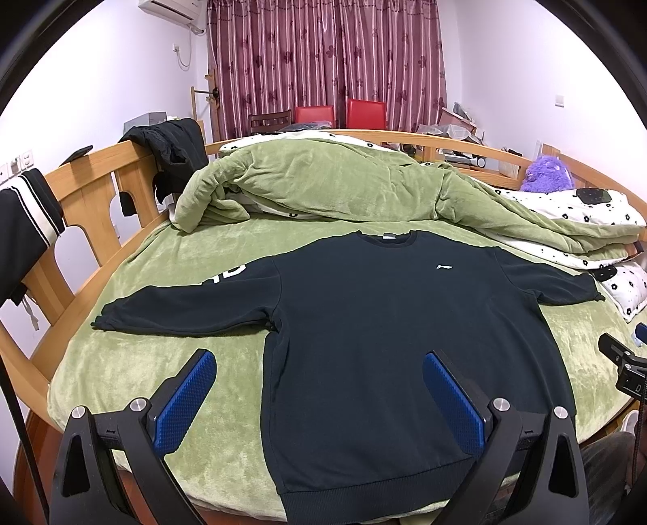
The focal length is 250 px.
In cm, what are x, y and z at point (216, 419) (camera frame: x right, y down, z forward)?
(-14.6, 21.0, 26.5)

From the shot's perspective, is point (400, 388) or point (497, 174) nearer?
point (400, 388)

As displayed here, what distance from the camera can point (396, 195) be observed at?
0.79 metres

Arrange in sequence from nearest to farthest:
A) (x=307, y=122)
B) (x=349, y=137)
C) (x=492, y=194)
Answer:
(x=492, y=194) < (x=349, y=137) < (x=307, y=122)

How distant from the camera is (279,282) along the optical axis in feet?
1.64

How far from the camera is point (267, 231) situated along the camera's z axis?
72.9cm

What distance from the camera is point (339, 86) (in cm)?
192.8

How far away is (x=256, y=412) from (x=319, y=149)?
812mm

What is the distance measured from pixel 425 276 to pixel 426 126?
2.21 metres

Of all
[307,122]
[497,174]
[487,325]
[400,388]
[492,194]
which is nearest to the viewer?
[400,388]

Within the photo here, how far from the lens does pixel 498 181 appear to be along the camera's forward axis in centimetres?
111.7

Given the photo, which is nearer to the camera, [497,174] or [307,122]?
[497,174]

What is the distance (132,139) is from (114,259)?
0.41 m

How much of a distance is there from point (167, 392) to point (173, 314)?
441 millimetres

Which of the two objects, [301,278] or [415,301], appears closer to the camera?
[415,301]

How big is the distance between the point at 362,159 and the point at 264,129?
1.69 meters

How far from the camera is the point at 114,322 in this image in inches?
15.42

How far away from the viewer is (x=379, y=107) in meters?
1.91

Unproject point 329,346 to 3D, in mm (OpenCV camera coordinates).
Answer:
(9, 129, 368)

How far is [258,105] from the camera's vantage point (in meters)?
2.02

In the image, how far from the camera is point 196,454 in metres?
0.22

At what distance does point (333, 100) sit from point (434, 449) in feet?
8.14

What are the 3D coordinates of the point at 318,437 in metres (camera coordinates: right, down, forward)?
(-0.005, 0.209, 0.245)
